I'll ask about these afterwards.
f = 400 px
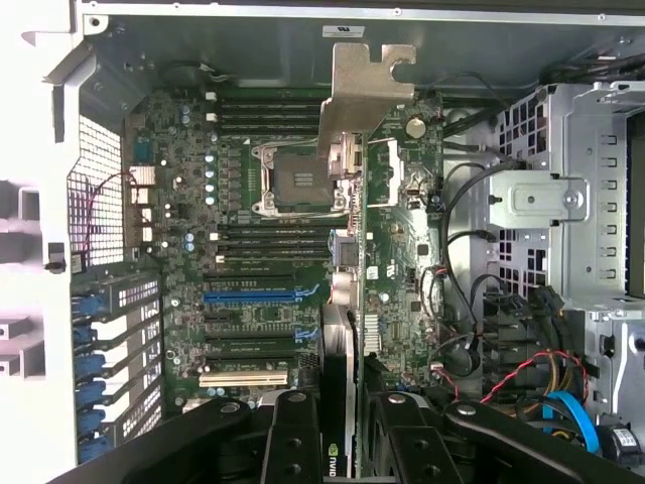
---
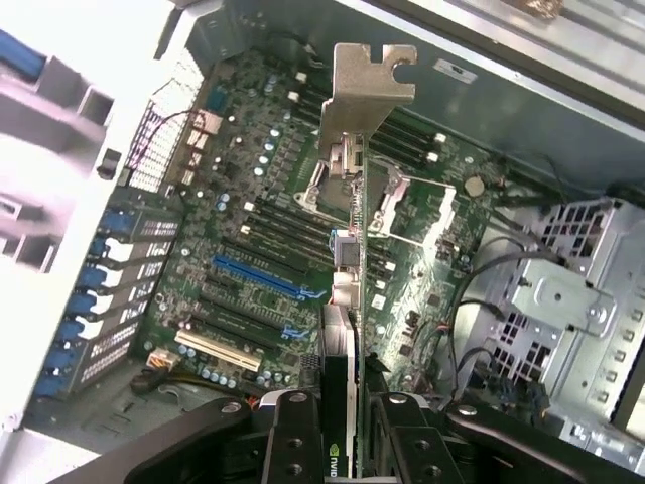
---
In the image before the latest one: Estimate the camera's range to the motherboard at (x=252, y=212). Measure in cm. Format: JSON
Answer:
{"result_cm": 39.5}
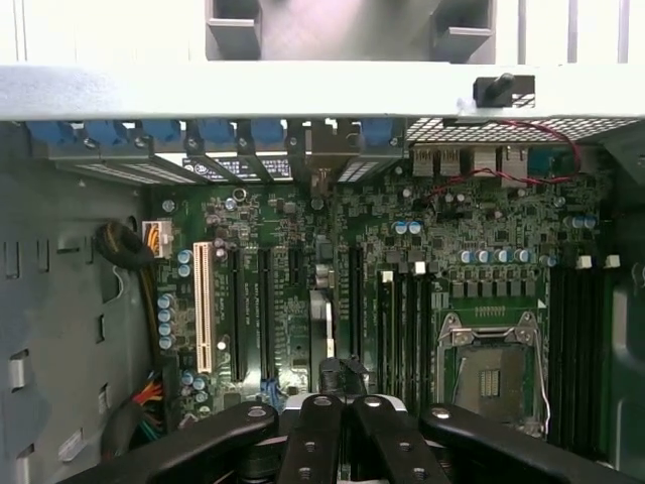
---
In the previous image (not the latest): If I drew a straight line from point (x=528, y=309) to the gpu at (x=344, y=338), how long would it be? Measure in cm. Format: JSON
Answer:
{"result_cm": 25.4}
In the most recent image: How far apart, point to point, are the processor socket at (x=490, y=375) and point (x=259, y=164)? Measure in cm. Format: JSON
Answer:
{"result_cm": 21.9}
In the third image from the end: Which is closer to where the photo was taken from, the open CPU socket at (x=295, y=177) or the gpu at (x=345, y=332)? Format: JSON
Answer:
{"result": "gpu"}
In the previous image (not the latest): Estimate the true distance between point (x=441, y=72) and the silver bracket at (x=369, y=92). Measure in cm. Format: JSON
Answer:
{"result_cm": 21.7}
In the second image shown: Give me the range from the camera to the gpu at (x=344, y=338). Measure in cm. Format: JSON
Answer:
{"result_cm": 13.8}
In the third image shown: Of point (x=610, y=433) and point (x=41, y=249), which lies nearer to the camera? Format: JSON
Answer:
{"result": "point (x=41, y=249)"}
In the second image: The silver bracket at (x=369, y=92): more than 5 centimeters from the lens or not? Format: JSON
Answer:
{"result": true}
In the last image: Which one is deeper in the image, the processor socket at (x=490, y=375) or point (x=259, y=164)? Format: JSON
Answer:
{"result": "processor socket at (x=490, y=375)"}
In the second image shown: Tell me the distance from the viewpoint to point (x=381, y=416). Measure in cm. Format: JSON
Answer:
{"result_cm": 9.8}
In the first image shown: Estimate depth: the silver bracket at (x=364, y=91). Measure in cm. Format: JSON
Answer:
{"result_cm": 11.1}
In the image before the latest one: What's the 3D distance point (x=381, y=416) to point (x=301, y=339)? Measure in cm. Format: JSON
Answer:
{"result_cm": 30.6}
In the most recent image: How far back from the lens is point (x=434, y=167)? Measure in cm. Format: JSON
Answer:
{"result_cm": 26.4}
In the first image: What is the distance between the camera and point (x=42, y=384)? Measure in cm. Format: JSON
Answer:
{"result_cm": 40.7}
